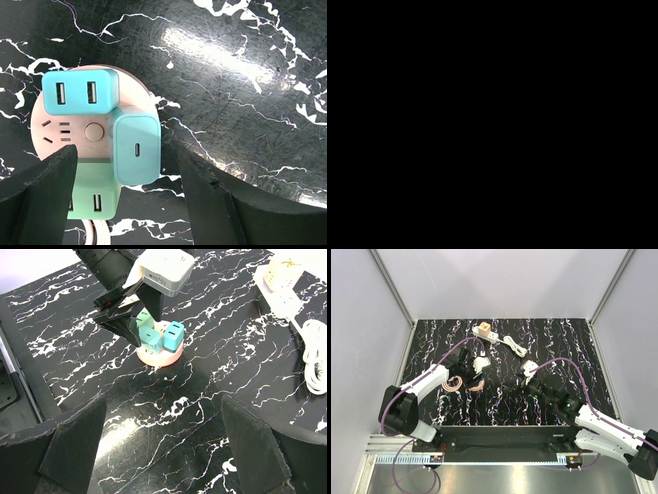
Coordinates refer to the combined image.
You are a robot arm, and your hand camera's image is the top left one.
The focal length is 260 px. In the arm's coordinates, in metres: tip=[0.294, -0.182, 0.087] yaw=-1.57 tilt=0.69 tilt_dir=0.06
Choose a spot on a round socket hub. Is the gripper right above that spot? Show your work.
Round socket hub: at (92, 132)
Spot straight below the gripper: (128, 154)
Offset right in the image ≈ -0.030 m
Offset up in the image ≈ 0.003 m
Image right, in the arm's axes = (cos(yaw), sin(yaw)) = (cos(-1.57), sin(-1.57)) = (0.001, -1.000)
Image up, in the arm's axes = (-sin(yaw), cos(yaw)) = (1.000, 0.001)
Move = offset right · image right + offset up · image up = -0.030 · (0.001, -1.000) + 0.003 · (1.000, 0.001) = (0.003, 0.030) m
Goal = tip + move = (0.294, -0.182) + (0.003, 0.030) = (0.297, -0.152) m
Distance to move = √(0.003² + 0.030²) = 0.030 m
Lined up (within 0.02 m)? 0.030 ≥ 0.02, so no
